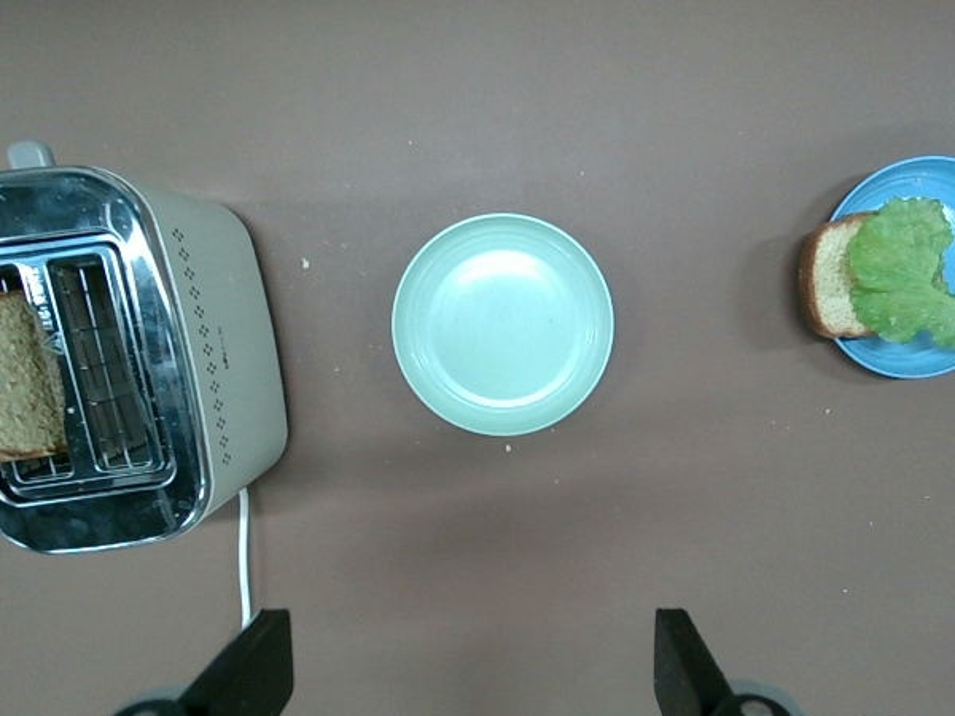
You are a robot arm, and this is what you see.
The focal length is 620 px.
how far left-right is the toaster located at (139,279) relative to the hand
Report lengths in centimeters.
left 22.6
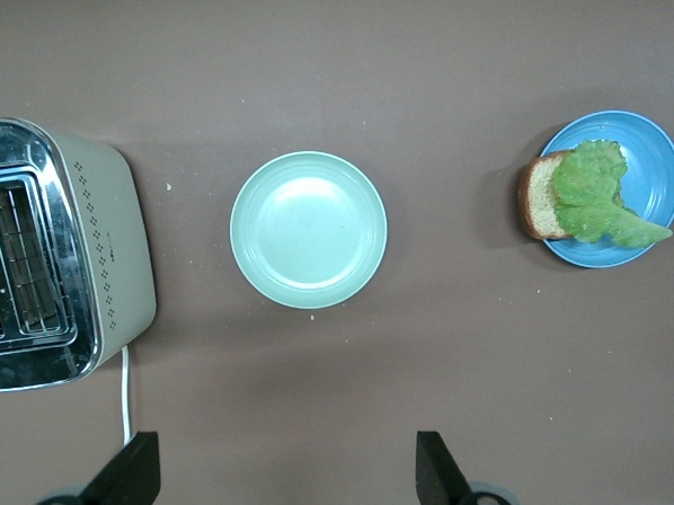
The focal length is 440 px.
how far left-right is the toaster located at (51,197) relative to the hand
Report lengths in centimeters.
left 22.6
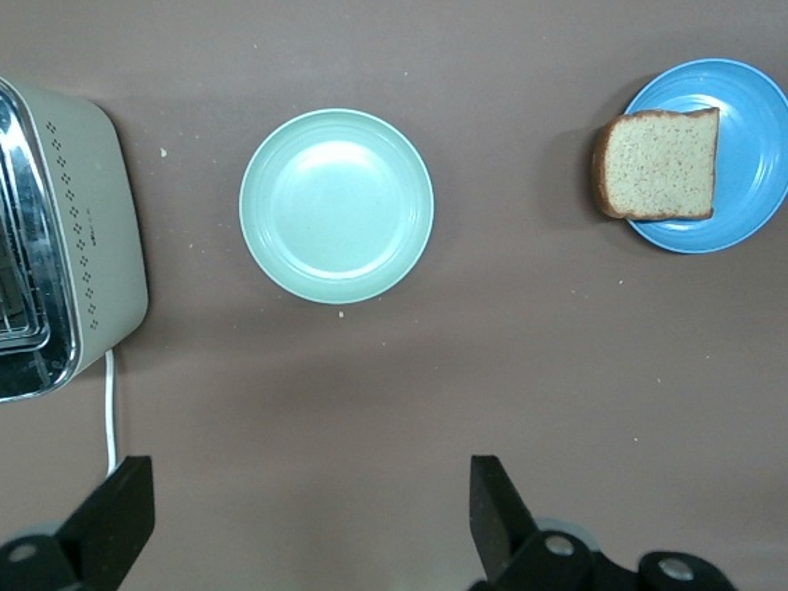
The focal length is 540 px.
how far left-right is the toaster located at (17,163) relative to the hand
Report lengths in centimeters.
left 22.6
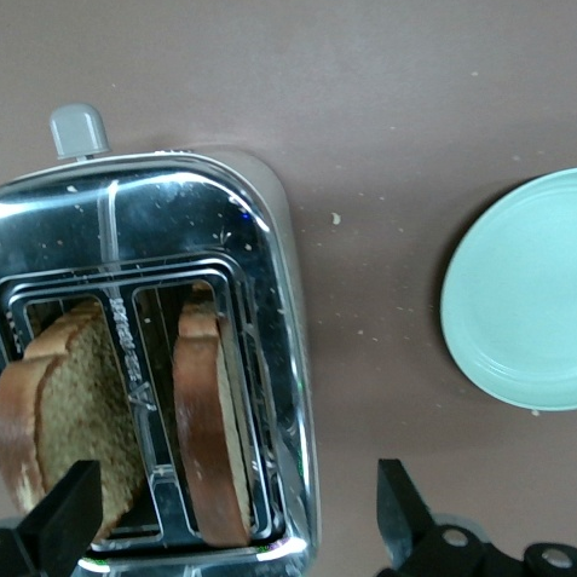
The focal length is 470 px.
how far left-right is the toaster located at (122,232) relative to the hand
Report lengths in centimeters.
left 5.2
